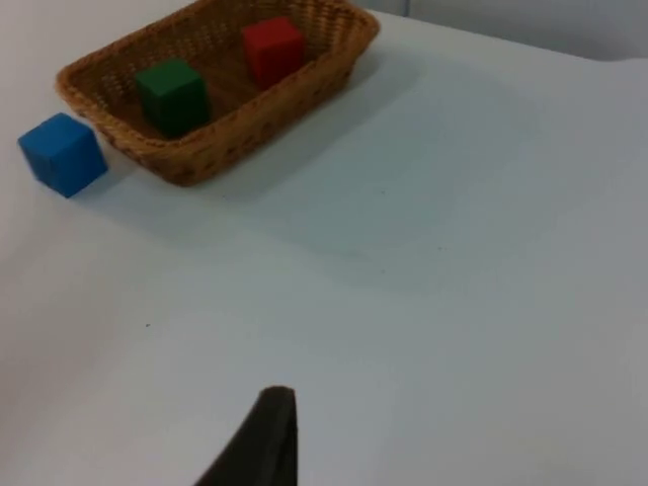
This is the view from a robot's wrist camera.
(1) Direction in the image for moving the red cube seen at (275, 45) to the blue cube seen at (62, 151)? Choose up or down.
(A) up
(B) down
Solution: B
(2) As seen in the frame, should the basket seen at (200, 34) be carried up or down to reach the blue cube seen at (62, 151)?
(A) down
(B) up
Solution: A
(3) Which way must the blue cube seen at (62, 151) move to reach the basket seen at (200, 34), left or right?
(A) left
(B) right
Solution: B
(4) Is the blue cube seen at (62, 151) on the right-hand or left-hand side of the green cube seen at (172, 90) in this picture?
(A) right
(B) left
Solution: B
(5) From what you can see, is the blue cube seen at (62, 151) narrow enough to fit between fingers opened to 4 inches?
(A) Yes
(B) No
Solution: A
